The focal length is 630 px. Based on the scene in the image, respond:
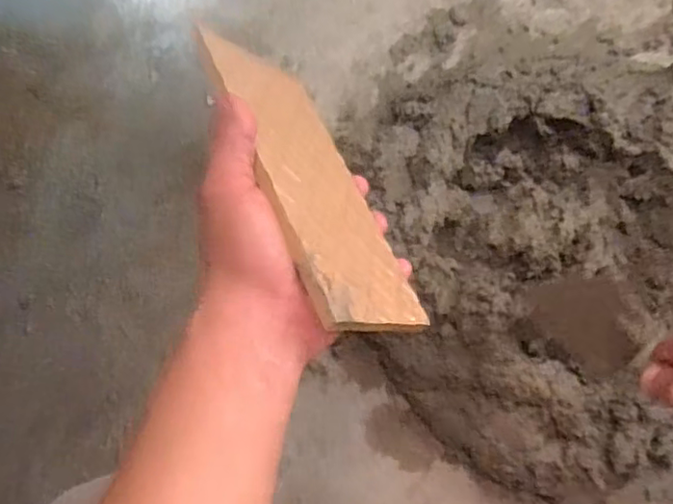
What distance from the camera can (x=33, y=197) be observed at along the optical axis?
2.259 ft

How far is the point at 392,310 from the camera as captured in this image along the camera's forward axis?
34.1cm

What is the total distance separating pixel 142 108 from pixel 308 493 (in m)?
0.46

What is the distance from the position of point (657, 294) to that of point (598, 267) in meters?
0.07

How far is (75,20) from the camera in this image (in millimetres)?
740

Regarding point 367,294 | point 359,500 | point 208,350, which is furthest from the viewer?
point 359,500

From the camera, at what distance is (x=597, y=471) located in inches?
22.36

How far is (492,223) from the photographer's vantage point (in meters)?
0.65

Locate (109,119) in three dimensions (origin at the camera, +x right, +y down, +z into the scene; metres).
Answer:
(-0.257, -0.149, 0.709)

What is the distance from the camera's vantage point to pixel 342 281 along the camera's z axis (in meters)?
0.32

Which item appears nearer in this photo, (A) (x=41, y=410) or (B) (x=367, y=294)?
(B) (x=367, y=294)

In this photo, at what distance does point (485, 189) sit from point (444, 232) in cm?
8.1

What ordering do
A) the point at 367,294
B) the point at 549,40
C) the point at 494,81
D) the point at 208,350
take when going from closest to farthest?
the point at 208,350 < the point at 367,294 < the point at 494,81 < the point at 549,40

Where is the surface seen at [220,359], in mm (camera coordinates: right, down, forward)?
(-51, 47, 277)

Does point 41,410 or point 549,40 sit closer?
point 41,410

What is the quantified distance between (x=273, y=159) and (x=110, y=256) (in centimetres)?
39.8

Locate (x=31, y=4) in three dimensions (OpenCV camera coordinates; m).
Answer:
(-0.364, -0.296, 0.748)

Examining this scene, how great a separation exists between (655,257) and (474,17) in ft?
1.15

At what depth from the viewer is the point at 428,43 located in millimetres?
748

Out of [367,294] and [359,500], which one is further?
[359,500]

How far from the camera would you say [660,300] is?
0.64m

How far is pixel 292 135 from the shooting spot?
0.37 meters

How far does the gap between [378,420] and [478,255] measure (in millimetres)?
199
